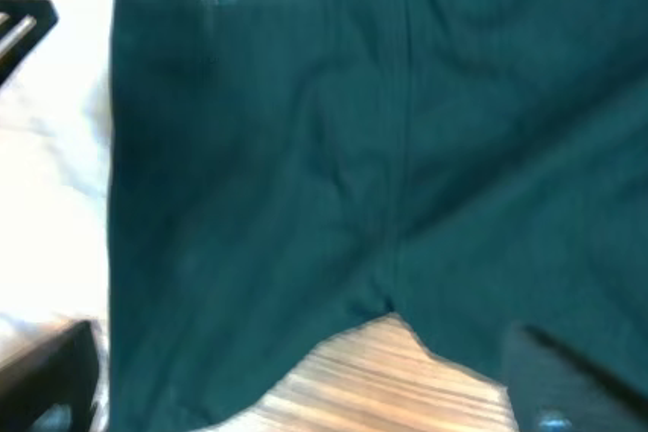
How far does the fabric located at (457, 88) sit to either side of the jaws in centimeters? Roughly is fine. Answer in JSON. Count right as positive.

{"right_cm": 9}

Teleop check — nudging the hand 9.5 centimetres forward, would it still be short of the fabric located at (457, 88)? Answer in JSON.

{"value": true}

